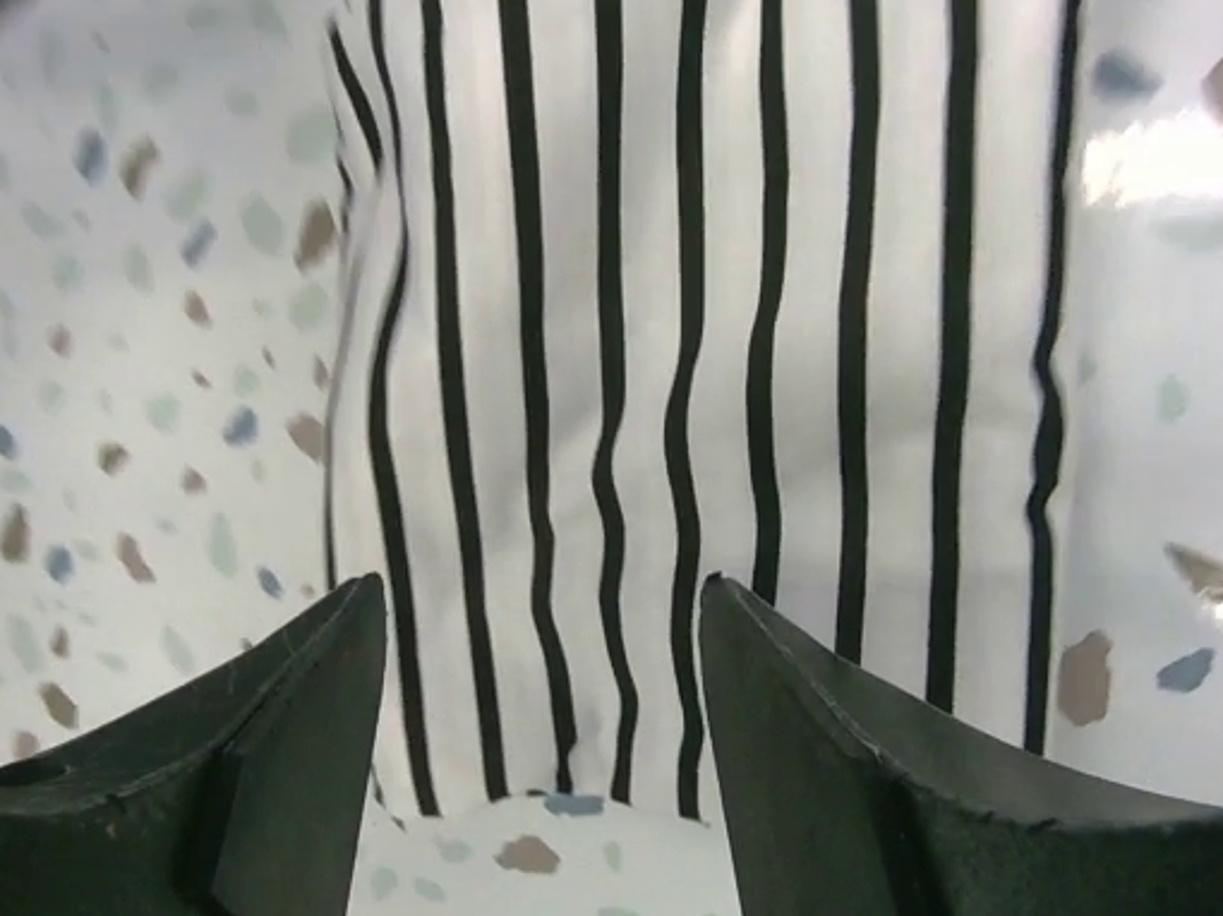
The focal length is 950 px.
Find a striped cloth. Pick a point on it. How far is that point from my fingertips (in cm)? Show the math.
Where the fingertips would meet: pixel (540, 603), depth ~ 14.9 cm
Striped cloth: pixel (703, 217), depth ~ 21.8 cm
Forward = object depth - fingertip depth = 21.8 - 14.9 = 6.9 cm
Right of the fingertips ~ 3.7 cm
Down from the fingertips ~ -8.1 cm
Distance = sqrt(forward**2 + right**2 + down**2) = sqrt(6.9**2 + 3.7**2 + (-8.1)**2) = 11.3 cm
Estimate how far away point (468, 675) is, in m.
0.268
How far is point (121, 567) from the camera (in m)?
0.330
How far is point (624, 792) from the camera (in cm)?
25.3
